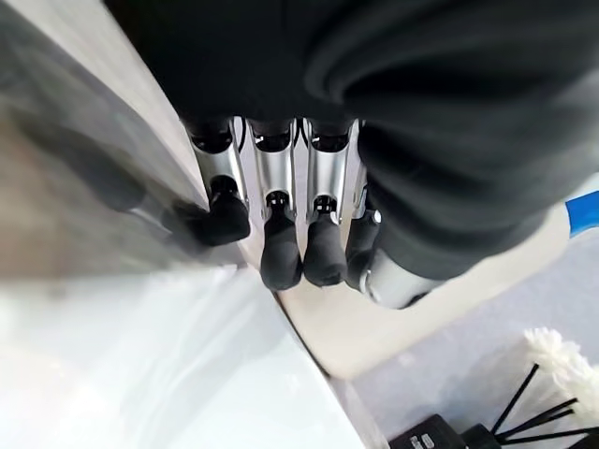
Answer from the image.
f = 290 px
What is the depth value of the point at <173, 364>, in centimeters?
6.2 cm
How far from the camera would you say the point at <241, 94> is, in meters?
0.068 m
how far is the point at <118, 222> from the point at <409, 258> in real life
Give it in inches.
2.9 in
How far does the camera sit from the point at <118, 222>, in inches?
2.7 in
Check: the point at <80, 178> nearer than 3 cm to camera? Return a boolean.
False
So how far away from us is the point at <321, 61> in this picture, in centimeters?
5.3 cm
